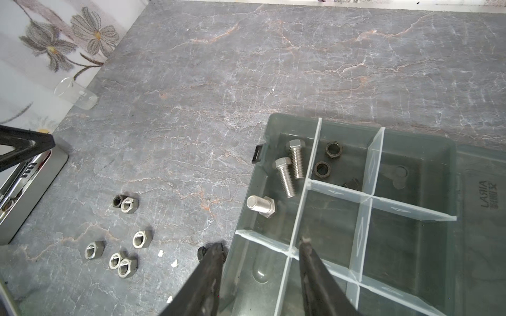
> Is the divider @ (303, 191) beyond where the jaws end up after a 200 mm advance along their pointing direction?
No
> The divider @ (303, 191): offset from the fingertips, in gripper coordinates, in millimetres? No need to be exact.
right 49, down 31 and forward 91
